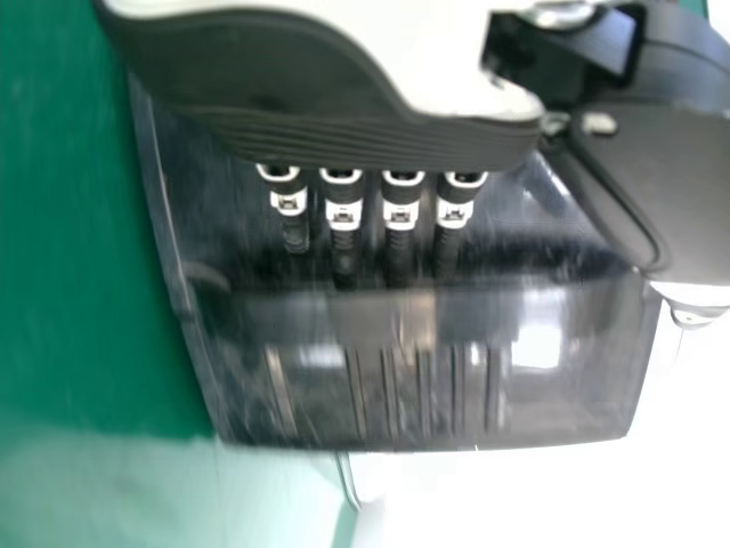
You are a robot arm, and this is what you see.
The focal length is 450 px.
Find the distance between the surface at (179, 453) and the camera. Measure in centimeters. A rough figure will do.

~22 cm

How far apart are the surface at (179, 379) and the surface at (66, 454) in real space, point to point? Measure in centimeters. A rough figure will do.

~9 cm

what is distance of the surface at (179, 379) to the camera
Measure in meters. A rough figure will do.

~0.23 m

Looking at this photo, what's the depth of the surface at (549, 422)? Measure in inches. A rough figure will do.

~9 in

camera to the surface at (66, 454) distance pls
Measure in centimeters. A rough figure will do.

~14 cm

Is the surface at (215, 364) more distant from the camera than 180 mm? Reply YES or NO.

YES

